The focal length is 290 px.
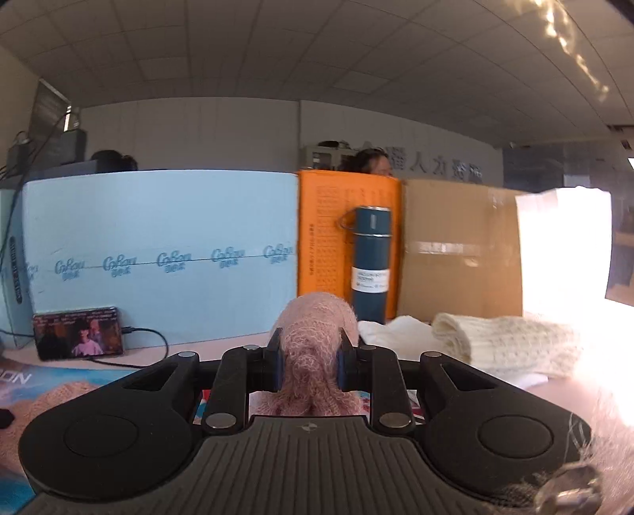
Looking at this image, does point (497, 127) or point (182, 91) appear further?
point (497, 127)

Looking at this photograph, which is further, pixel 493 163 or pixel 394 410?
pixel 493 163

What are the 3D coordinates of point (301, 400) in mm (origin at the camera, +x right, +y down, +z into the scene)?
(-2, 55, 110)

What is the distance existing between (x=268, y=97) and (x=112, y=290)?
4114 mm

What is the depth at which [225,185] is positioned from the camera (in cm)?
43.7

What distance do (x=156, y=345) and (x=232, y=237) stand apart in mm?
211

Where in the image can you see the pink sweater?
[312,341]

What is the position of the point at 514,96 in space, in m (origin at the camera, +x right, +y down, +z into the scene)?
(2.653, -2.136, 2.618)

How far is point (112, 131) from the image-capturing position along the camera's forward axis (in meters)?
3.218

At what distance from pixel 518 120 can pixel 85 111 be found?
652.7 centimetres

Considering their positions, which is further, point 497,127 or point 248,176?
point 497,127

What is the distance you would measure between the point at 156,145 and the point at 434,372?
432.1 cm

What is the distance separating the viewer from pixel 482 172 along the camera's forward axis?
481.0 cm

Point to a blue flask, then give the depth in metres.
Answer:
[370, 261], 0.483 metres

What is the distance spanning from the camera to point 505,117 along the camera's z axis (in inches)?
132.05

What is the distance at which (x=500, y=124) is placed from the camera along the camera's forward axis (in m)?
3.646

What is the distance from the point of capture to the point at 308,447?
49 millimetres

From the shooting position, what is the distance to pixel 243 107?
3668mm

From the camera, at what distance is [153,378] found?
0.251 ft
